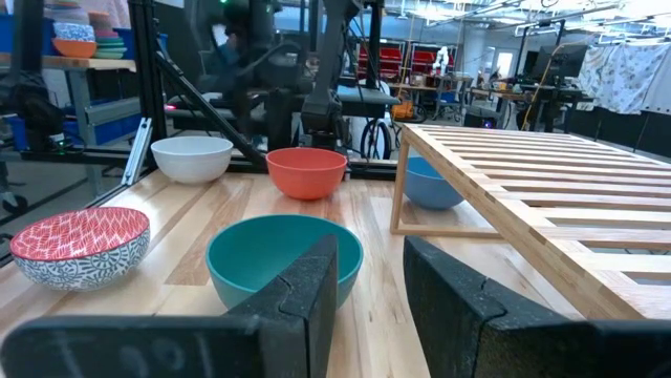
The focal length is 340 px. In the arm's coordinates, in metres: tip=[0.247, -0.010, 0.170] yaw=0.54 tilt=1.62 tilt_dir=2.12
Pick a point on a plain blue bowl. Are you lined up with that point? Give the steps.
Plain blue bowl: at (259, 245)
Where the gripper would land, going straight down: below the picture
Offset right in the picture: about -0.094 m
Offset up in the picture: about 0.242 m
Picture right, in the arm's axes = (cos(yaw), sin(yaw)) = (cos(0.54), sin(0.54)) = (0.858, 0.514)
Picture up, in the arm's axes = (-sin(yaw), cos(yaw)) = (-0.514, 0.858)
Move = offset right * picture right + offset up * picture up = -0.094 * (0.858, 0.514) + 0.242 * (-0.514, 0.858) = (-0.205, 0.159) m
Target = tip + move = (0.247, -0.010) + (-0.205, 0.159) = (0.042, 0.149) m
Length of the move = sqrt((-0.205)^2 + 0.159^2) = 0.259 m
Lined up (within 0.02 m)? 0.259 >= 0.02, so no
